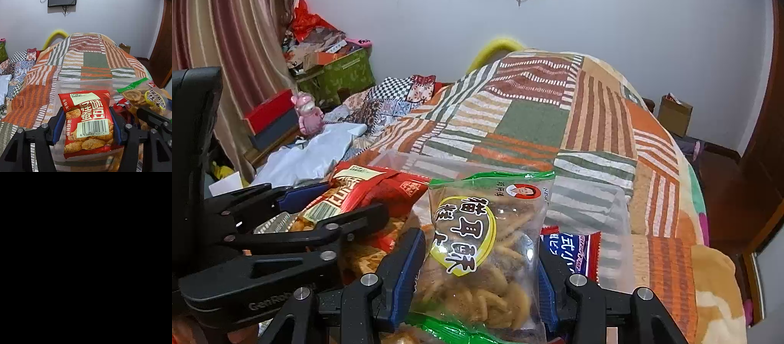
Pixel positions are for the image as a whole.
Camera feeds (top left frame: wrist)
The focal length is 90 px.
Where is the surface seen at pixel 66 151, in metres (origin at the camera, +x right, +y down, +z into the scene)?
(-0.021, 0.067, 0.071)

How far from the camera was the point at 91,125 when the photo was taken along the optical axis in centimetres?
8.5

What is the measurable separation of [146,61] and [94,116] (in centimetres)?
251.7

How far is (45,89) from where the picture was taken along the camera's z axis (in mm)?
272

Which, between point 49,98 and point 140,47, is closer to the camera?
point 49,98

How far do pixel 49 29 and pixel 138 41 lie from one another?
5.812 feet

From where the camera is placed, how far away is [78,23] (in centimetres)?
112.2

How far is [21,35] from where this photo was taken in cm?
97.6

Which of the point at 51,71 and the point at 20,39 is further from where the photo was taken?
the point at 20,39

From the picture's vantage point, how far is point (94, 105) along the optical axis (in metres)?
0.100

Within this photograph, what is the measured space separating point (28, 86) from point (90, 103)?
10.53 inches

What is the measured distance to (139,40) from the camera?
1.505m

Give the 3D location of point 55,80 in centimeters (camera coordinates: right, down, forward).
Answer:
(-10.5, -2.0, 29.0)

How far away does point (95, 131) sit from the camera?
0.079 metres

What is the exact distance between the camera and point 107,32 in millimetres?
1305

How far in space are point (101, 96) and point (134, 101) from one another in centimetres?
5.3

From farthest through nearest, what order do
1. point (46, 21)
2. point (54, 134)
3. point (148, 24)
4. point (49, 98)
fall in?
point (148, 24)
point (46, 21)
point (49, 98)
point (54, 134)
